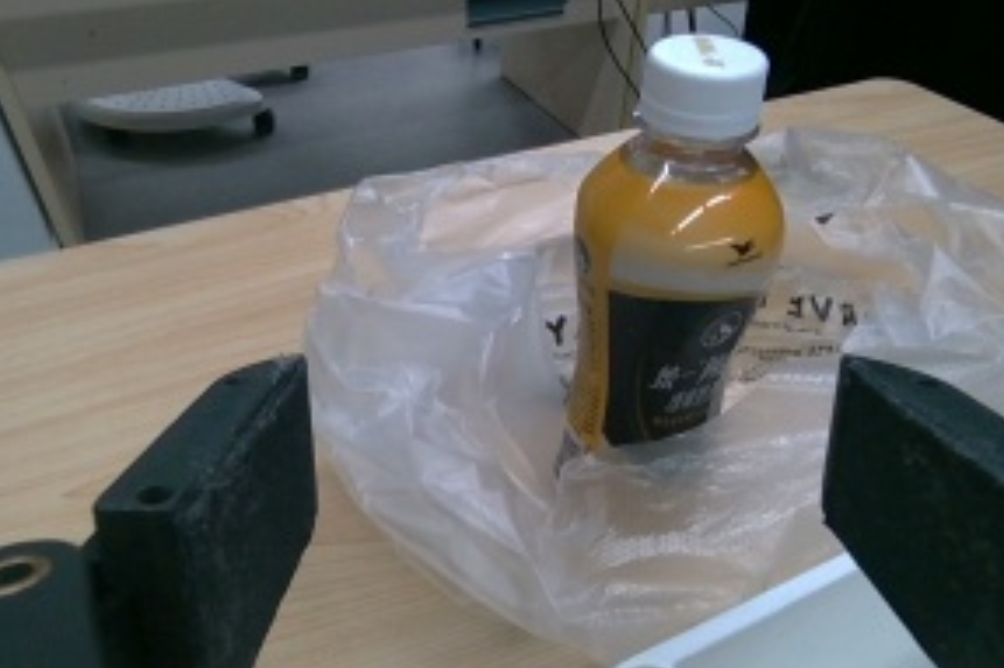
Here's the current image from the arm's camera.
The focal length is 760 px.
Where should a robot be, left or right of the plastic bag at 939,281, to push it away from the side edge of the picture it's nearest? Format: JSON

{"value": "right"}

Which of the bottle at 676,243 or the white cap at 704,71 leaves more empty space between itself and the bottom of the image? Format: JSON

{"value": "the white cap"}

